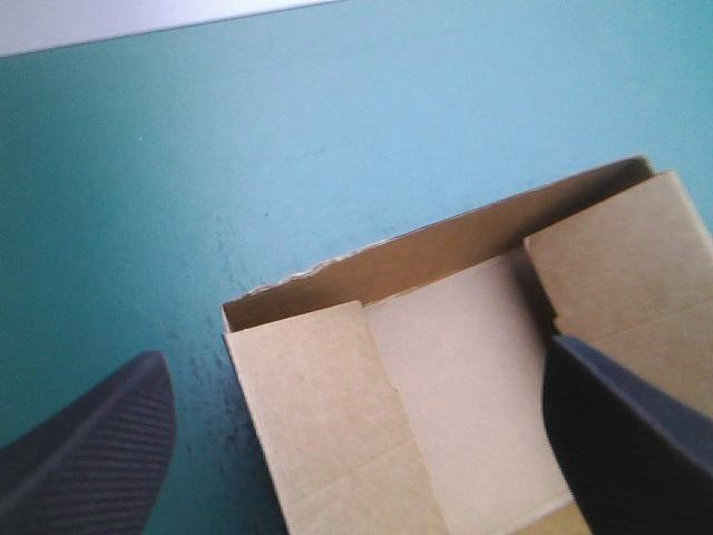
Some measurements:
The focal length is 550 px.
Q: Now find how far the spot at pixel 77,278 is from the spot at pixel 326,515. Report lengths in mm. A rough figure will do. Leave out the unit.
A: 246
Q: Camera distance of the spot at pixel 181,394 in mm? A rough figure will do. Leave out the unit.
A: 375
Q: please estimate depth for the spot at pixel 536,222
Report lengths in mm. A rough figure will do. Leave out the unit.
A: 390
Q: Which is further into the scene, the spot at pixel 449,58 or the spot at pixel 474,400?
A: spot at pixel 449,58
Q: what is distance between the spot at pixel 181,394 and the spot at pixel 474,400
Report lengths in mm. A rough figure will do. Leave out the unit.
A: 204
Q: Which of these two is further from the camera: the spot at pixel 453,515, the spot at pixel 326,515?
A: spot at pixel 453,515
